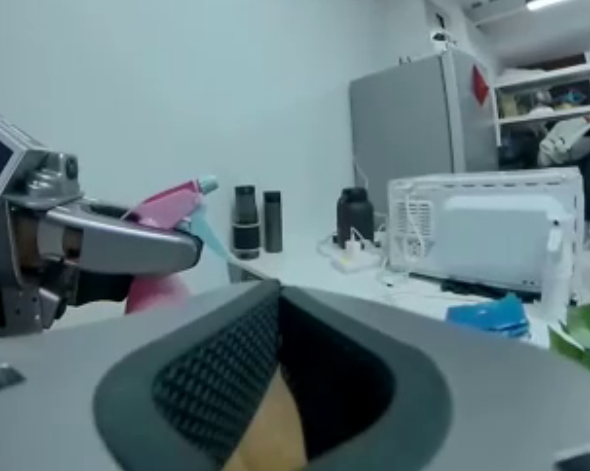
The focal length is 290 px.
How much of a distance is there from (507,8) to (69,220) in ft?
13.470

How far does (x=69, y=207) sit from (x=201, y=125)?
841 millimetres

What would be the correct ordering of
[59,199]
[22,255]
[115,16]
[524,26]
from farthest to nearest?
[524,26], [115,16], [59,199], [22,255]

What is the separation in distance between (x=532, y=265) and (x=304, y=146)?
3.045 feet

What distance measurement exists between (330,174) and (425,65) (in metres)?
0.632

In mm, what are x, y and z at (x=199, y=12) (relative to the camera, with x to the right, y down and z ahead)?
(-347, -778, 807)

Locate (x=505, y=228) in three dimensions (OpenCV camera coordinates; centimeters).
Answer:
(42.6, 1.0, 54.8)

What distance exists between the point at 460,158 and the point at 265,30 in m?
0.933

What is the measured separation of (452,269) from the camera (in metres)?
0.676

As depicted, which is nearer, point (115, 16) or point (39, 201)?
point (39, 201)

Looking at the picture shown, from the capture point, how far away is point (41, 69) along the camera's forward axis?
568mm

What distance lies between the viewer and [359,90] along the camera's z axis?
1283 mm

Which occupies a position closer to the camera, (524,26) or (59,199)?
(59,199)

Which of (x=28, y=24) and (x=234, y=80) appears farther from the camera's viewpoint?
(x=234, y=80)

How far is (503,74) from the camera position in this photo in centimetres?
286.1

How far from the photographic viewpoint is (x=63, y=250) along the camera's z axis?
0.157m

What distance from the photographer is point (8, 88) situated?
0.528m

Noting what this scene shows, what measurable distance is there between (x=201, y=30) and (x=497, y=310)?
1160 millimetres

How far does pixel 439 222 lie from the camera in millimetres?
674

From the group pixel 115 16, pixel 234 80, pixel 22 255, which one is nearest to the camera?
pixel 22 255

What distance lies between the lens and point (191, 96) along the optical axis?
0.870 metres

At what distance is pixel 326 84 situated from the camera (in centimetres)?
123.5

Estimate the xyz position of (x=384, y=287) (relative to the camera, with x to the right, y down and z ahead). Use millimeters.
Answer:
(217, 131, 738)
